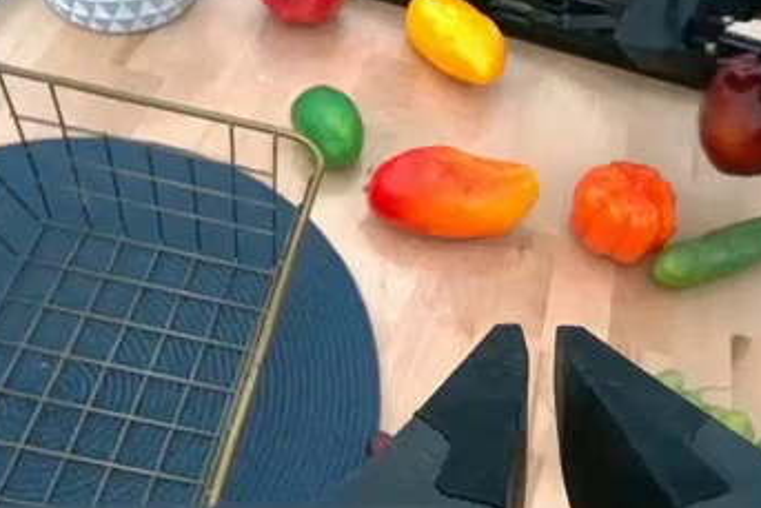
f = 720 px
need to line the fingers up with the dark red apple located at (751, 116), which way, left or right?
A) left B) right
B)
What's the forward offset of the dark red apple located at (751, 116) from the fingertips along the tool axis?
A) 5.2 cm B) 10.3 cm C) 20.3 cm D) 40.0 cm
D)
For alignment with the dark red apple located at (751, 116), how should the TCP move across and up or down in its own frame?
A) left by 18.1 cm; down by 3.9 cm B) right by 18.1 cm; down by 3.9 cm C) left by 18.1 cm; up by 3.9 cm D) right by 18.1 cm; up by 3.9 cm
B)
